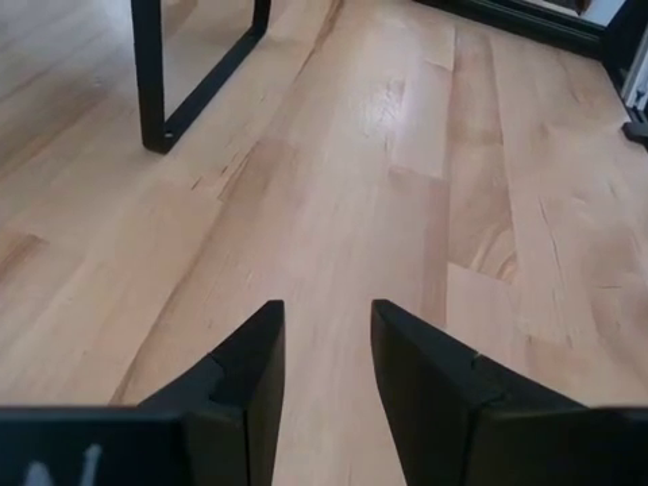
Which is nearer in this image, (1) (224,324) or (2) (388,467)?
(2) (388,467)

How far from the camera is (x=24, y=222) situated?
210 mm

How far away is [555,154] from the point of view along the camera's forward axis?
393 millimetres

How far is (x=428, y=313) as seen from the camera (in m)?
0.240

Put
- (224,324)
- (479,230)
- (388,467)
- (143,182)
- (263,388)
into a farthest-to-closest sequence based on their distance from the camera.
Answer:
(479,230) > (143,182) > (224,324) > (388,467) > (263,388)

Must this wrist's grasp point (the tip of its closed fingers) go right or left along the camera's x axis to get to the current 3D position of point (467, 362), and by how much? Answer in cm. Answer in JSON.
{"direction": "right", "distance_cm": 2.1}

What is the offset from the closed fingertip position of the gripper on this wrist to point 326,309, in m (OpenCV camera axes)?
(-0.001, 0.014, 0.114)

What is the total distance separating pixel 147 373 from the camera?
17.9cm

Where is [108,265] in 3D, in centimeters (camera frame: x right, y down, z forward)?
(-10.6, 1.1, 20.7)

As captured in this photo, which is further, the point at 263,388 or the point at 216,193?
the point at 216,193

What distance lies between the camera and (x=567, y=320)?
0.264 metres

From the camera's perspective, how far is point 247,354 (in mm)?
74

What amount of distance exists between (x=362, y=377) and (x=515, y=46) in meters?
0.501

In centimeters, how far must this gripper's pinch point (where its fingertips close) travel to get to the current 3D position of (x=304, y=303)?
11.5

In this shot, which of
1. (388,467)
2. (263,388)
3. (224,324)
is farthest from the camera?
(224,324)

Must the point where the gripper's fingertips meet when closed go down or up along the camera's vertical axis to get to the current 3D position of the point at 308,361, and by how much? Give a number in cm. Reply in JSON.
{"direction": "down", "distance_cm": 3.5}

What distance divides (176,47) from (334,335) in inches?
11.07

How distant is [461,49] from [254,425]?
52.5 centimetres

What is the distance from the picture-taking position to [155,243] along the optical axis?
22.3 centimetres

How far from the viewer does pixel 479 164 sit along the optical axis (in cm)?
35.2

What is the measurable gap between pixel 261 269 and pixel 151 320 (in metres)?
0.062

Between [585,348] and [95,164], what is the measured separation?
30.0 cm

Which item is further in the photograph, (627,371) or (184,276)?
(627,371)

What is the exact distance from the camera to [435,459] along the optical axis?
0.071 meters

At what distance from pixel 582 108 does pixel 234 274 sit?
16.87 inches

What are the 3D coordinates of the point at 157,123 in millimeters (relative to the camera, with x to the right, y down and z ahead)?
(-99, -71, 253)

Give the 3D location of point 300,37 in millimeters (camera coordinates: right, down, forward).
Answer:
(-23, -200, 425)
